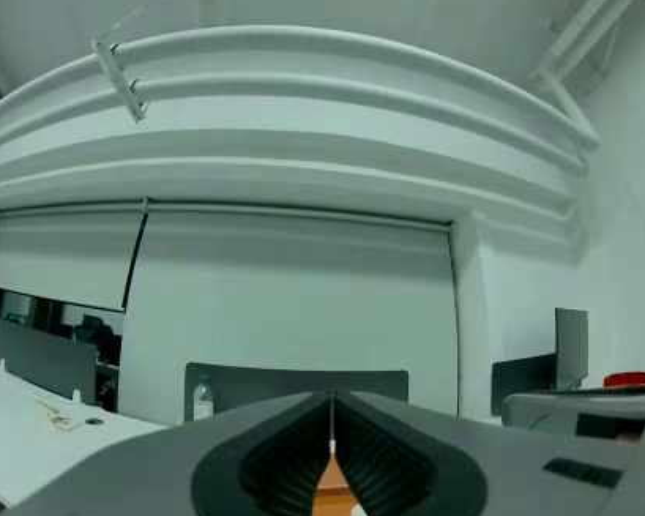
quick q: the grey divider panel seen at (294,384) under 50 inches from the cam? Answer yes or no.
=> yes
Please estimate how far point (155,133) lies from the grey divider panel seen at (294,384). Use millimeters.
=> 1333 millimeters
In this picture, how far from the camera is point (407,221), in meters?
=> 1.279 meters
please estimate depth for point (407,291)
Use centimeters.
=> 117.4 centimeters
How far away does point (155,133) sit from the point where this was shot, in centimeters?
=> 100.6 centimeters
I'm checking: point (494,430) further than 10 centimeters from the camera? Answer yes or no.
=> no
